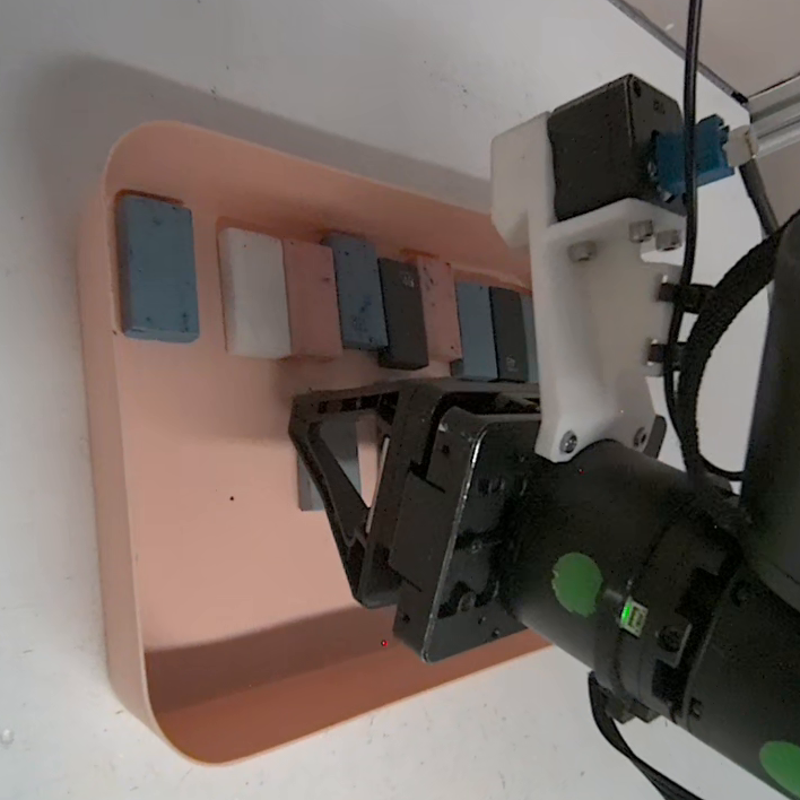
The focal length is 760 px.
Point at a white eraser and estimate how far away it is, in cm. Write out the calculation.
Pixel: (257, 307)
Opposite edges: (249, 231), (260, 357)
Span in the image = √((260 - 249)² + (357 - 231)²) = 126 px
True span ≈ 4.5 cm
Depth = focal length × true span / span in the image = 760 × 4.5 / 126 = 27.1 cm
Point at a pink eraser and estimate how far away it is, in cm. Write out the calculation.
Pixel: (310, 266)
Opposite edges: (307, 241), (317, 357)
Span in the image = √((317 - 307)² + (357 - 241)²) = 116 px
True span ≈ 4.5 cm
Depth = focal length × true span / span in the image = 760 × 4.5 / 116 = 29.5 cm
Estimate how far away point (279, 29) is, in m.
0.325
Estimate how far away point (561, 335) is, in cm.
20.4
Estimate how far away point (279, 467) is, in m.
0.298
